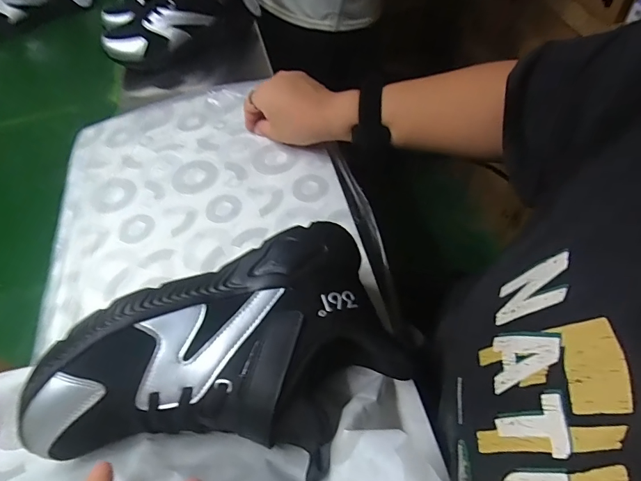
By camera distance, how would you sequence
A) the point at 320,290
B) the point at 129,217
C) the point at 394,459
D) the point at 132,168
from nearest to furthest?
the point at 394,459 < the point at 320,290 < the point at 129,217 < the point at 132,168

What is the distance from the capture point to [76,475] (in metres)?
0.233

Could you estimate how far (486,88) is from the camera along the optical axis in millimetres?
353

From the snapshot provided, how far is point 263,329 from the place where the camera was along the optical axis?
0.246 meters

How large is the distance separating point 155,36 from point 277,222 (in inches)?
15.96

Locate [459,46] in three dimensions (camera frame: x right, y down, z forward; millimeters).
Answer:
(325, -455, 997)

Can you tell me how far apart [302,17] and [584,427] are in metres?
0.771

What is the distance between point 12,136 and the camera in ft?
1.888

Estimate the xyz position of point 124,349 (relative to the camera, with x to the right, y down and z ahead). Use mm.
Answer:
(-115, 64, 230)

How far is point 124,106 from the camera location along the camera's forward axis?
25.91 inches

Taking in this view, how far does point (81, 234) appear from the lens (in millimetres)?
392

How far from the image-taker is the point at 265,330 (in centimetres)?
24.6

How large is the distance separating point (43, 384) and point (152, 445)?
74 mm

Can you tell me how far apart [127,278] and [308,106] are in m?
0.229

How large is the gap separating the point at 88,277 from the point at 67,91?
0.699 metres

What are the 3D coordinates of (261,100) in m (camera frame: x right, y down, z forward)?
(-0.059, -0.137, 0.405)

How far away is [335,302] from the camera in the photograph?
10.22 inches

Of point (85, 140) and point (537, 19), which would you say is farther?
point (537, 19)

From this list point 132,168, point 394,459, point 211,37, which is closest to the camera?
point 394,459

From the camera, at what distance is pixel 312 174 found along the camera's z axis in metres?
0.415

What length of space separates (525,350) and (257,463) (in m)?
0.163

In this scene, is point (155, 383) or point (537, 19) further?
point (537, 19)

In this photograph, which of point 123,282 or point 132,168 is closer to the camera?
point 123,282
